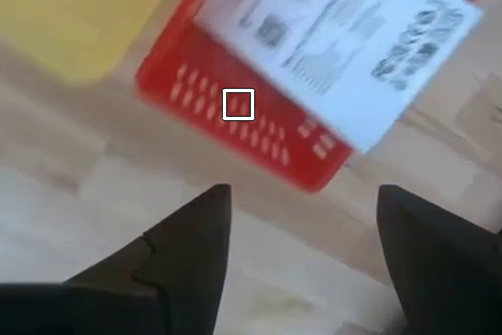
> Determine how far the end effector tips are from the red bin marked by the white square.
4.8 inches
